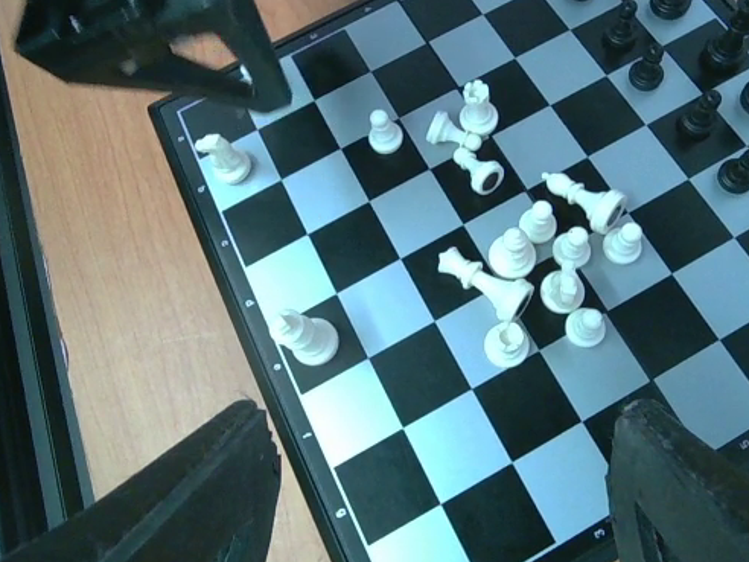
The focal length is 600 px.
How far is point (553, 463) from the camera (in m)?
0.228
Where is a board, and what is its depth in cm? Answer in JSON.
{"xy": [452, 469], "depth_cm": 23.1}
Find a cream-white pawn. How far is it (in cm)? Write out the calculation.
Position in the image: (624, 241)
Edges: (603, 243), (641, 243)
Span in the image = 641 − 603 = 38 px
Real span ≈ 1.5 cm
Depth = focal length × real span / span in the image = 600 × 1.5 / 38 = 23.7 cm
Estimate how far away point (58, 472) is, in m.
0.264
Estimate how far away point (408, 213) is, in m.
0.269
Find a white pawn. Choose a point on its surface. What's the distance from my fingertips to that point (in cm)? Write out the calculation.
Where the fingertips would meet: pixel (441, 432), depth ≈ 9.5 cm
White pawn: pixel (229, 162), depth ≈ 27.5 cm
Ahead = object depth − fingertip depth = 27.5 − 9.5 = 18.0 cm
Right of the fingertips ≈ -9.6 cm
Down from the fingertips ≈ -6.1 cm
Total distance = √(ahead² + right² + down²) = √(18.0² + (-9.6)² + (-6.1)²) = 21.3 cm
